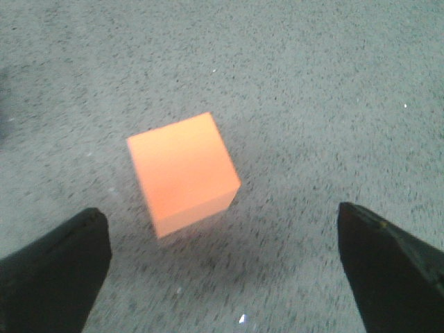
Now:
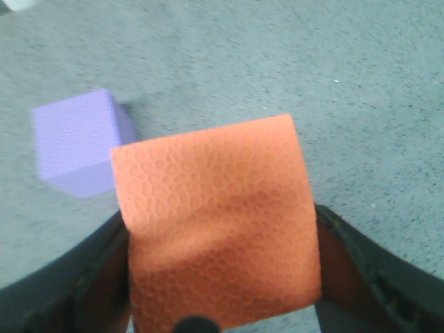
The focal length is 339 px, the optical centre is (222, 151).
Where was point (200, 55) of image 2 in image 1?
[79, 32]
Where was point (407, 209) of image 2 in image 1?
[263, 189]
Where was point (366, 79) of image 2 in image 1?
[240, 71]
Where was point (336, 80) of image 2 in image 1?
[213, 70]
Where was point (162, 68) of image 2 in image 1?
[35, 40]
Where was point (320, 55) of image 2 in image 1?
[201, 46]
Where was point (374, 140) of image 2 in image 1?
[241, 127]
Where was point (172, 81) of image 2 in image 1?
[44, 54]
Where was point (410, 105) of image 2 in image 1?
[275, 98]
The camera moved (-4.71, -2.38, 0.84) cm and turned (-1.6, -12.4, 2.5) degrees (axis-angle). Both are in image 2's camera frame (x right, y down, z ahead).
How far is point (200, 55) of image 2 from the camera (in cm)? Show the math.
In image 1: (79, 32)
Lens distortion: small
With the camera's turn undone = (79, 32) rotated by (1.6, 12.4, -2.5) degrees = (154, 34)
Shift in x = 154 - 200 = -46 px
Pixels from centre = 154 - 222 = -68 px
Depth = (focal length * move right - pixels from centre * move ahead) / shift = (339 * (-4.71) - (-68) * 0.84) / (-46) = (-1596.69 - (-57.12)) / (-46) = -1539.57 / (-46) = 33.5 cm
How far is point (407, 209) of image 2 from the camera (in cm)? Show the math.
In image 1: (263, 189)
Lens distortion: small
With the camera's turn undone = (263, 189) rotated by (1.6, 12.4, -2.5) degrees = (342, 178)
Shift in x = 342 - 407 = -65 px
Pixels from centre = 342 - 222 = 120 px
Depth = (focal length * move right - pixels from centre * move ahead) / shift = (339 * (-4.71) - 120 * 0.84) / (-65) = (-1596.69 - 100.8) / (-65) = -1697.49 / (-65) = 26.1 cm
